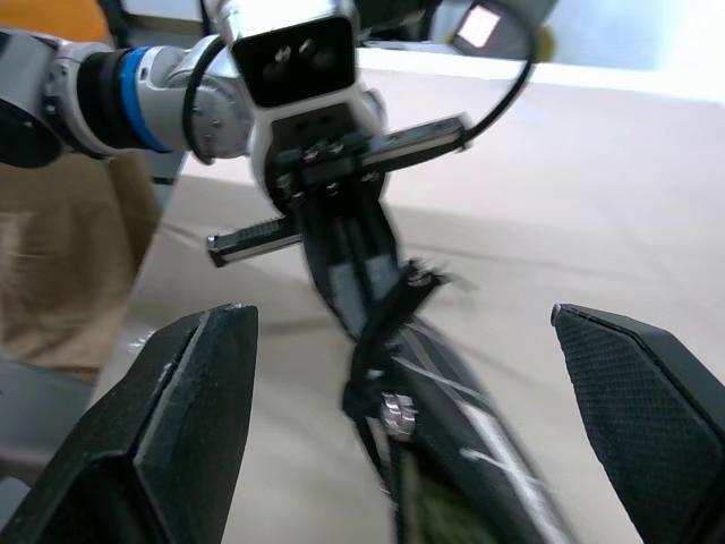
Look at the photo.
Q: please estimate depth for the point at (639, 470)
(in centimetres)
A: 7.3
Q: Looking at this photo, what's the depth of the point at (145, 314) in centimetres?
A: 27.1
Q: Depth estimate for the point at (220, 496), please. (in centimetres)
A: 7.1
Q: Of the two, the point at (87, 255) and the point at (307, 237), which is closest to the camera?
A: point at (307, 237)
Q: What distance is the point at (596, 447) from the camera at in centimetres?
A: 8.7
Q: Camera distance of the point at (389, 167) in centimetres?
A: 19.6
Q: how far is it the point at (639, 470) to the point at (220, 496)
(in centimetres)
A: 6.9
